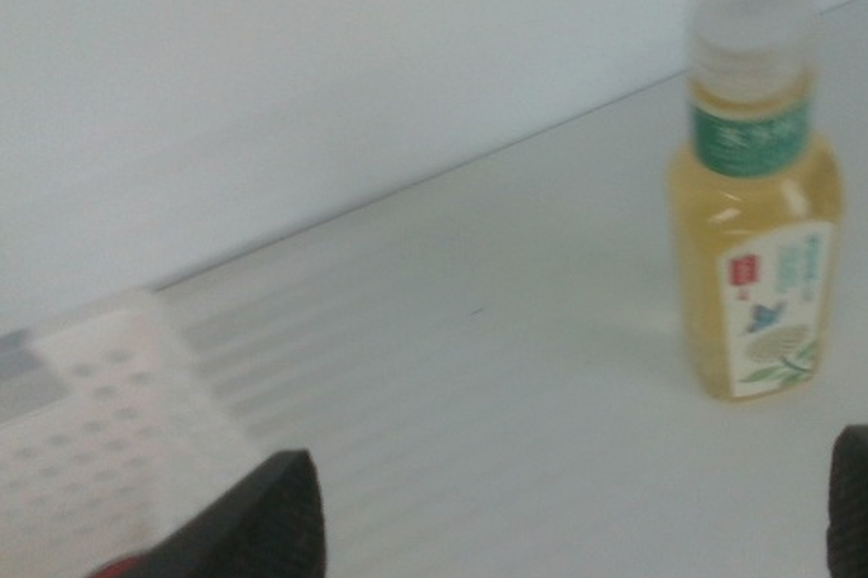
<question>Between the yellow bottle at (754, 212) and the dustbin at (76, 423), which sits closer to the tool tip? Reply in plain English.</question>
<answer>In the comparison of the yellow bottle at (754, 212) and the dustbin at (76, 423), the gripper's nearest is the yellow bottle.</answer>
